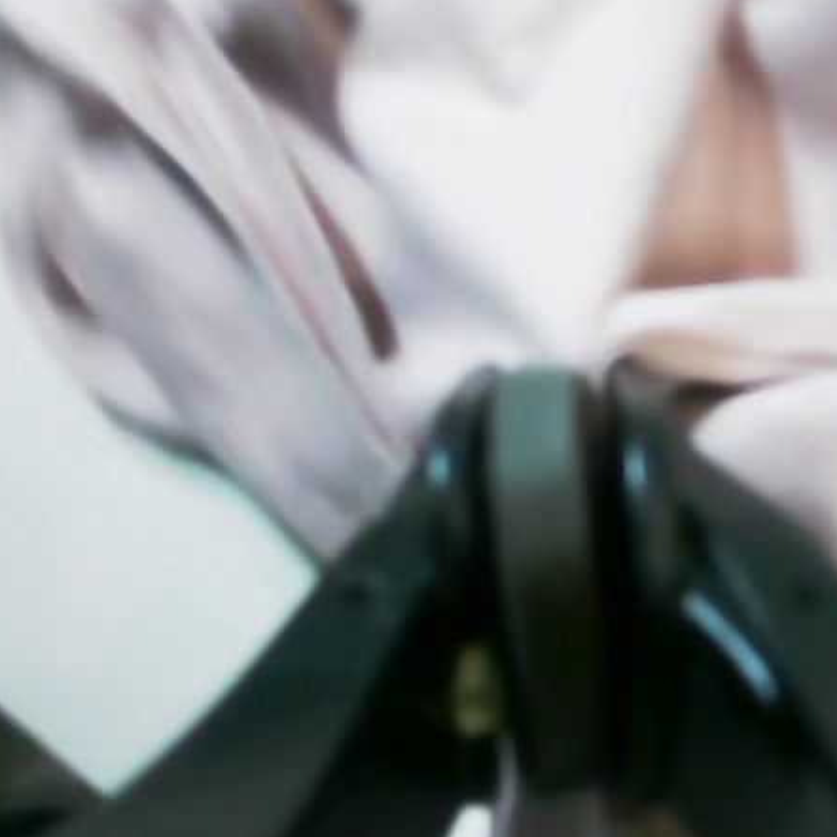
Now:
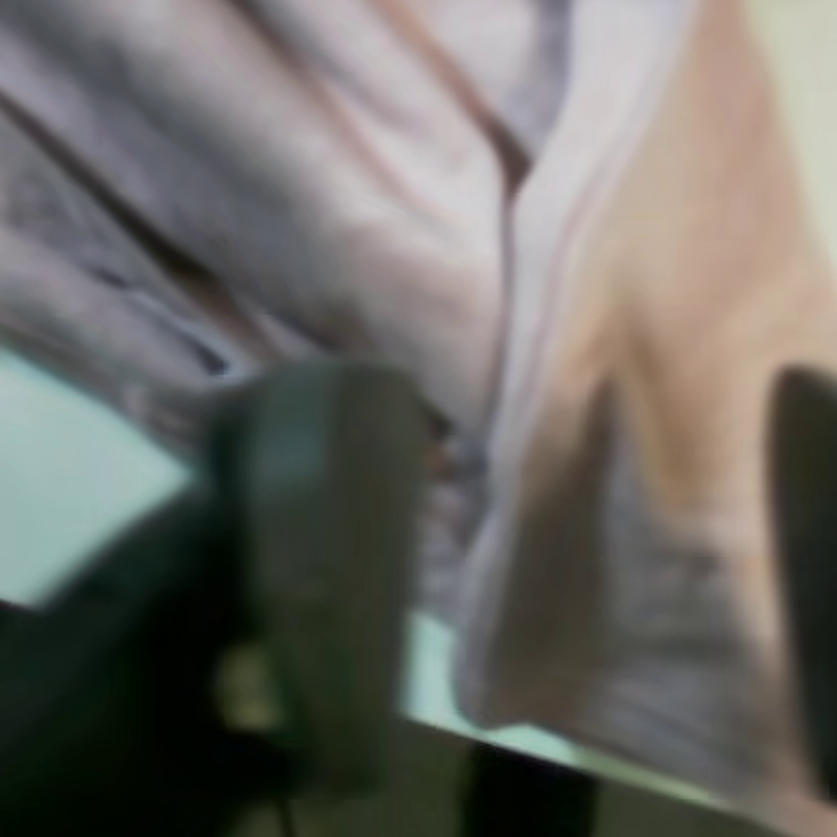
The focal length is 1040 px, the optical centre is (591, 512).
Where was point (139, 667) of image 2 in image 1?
on the gripper
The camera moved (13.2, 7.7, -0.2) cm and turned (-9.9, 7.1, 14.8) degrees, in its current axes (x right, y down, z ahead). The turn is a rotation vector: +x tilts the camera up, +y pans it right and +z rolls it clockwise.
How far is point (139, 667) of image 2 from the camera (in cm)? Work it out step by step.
Same point in image 1: it moves with the camera, so can't triangulate
Depth ~ 7.5 cm
